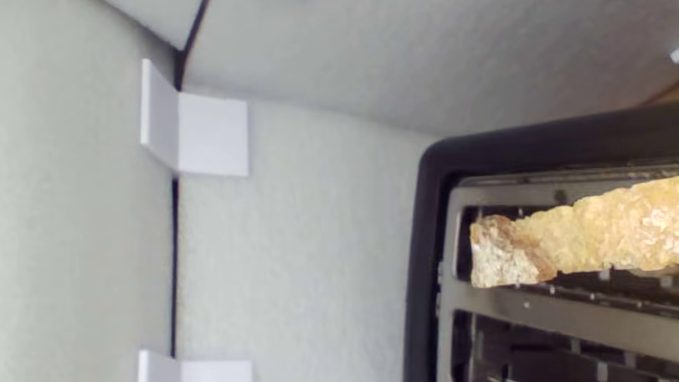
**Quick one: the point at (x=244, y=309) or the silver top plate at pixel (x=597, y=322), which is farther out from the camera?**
point at (x=244, y=309)

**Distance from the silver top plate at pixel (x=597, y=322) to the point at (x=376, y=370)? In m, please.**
0.25

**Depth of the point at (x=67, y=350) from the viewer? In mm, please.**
390

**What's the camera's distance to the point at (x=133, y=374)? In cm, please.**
43

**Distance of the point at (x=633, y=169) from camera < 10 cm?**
no

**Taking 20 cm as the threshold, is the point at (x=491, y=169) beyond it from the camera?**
yes

